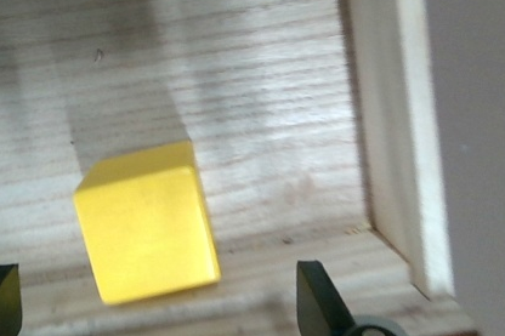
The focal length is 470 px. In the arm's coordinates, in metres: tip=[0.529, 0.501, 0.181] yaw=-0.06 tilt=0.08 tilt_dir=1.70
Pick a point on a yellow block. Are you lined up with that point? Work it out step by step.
Yellow block: pixel (140, 204)
Spot straight below the gripper: (162, 250)
Offset right in the image ≈ -0.009 m
Offset up in the image ≈ 0.018 m
Image right, in the arm's axes = (cos(yaw), sin(yaw)) = (cos(-0.06), sin(-0.06)) = (0.998, -0.060)
Image up, in the arm's axes = (-sin(yaw), cos(yaw)) = (0.060, 0.998)
Move = offset right × image right + offset up × image up = -0.009 × (0.998, -0.060) + 0.018 × (0.060, 0.998) = (-0.008, 0.019) m
New position = tip + move = (0.529, 0.501) + (-0.008, 0.019) = (0.521, 0.520) m
Distance to move = √((-0.008)² + 0.019²) = 0.021 m
Lined up (within 0.02 m)? 0.021 ≥ 0.02, so no
